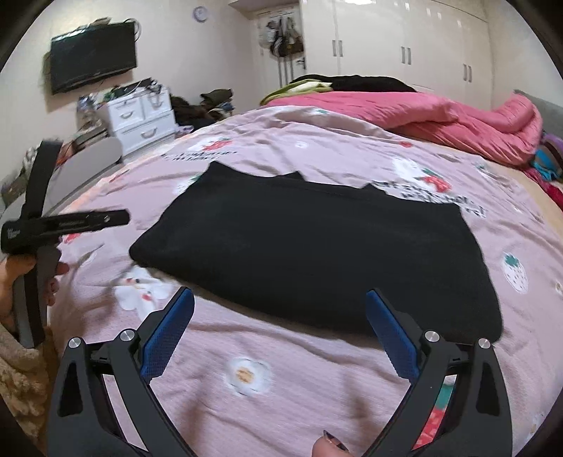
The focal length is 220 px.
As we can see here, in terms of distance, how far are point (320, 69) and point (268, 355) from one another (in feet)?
9.143

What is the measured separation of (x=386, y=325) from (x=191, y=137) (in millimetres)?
827

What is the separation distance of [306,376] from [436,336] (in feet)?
0.331

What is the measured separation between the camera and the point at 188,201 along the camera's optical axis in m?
0.304

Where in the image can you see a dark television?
[93,56]

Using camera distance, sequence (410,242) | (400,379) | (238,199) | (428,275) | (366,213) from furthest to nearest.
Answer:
(238,199) > (366,213) > (410,242) > (428,275) > (400,379)

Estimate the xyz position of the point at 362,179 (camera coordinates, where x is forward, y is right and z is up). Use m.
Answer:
(0.374, 0.155, 0.096)

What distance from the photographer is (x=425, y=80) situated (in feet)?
5.124

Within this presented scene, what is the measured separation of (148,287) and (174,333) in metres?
0.145

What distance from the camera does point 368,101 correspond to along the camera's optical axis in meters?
0.676

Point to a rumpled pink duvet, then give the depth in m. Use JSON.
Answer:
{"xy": [440, 116], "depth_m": 0.635}

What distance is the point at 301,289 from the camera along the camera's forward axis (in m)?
0.183

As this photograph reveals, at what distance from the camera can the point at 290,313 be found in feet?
0.559

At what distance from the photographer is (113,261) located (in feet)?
0.733

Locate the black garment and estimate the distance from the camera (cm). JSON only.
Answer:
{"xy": [317, 253], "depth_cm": 21.8}

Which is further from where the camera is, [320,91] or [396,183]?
[320,91]

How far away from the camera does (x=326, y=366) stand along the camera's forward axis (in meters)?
0.133

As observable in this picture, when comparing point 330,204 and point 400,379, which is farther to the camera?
point 330,204

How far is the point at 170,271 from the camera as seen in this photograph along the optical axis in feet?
0.680

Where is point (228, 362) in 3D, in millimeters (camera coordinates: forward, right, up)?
(138, -38, -99)
